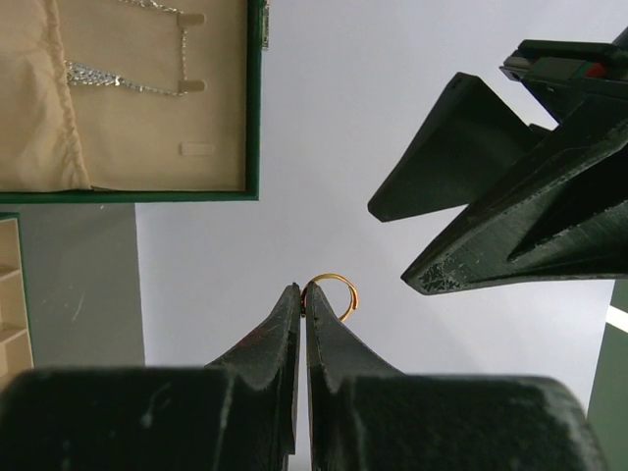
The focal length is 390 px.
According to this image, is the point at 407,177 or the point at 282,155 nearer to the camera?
the point at 407,177

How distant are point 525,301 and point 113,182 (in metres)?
0.777

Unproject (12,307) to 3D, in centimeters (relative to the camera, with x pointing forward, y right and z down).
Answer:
(32.0, -25.4, 5.8)

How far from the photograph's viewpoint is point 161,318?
27.74 inches

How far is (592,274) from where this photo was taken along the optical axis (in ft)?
0.433

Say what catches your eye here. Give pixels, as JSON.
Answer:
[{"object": "small gold ring", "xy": [333, 277]}]

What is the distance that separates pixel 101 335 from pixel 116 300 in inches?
2.38

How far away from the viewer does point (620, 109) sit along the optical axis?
10.0 cm

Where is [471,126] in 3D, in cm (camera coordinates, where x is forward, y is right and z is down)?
(17.7, 7.3, -5.2)

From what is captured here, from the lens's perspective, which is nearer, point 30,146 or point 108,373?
point 108,373

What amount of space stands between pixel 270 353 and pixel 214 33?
237 millimetres

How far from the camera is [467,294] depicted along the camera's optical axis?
75.1 cm

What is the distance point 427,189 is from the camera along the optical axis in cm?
19.0

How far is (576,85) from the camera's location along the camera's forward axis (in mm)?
115

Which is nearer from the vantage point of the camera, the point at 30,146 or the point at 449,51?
the point at 30,146

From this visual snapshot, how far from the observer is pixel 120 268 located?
0.577 m

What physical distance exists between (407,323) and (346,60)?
493 mm

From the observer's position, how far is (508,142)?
0.601ft
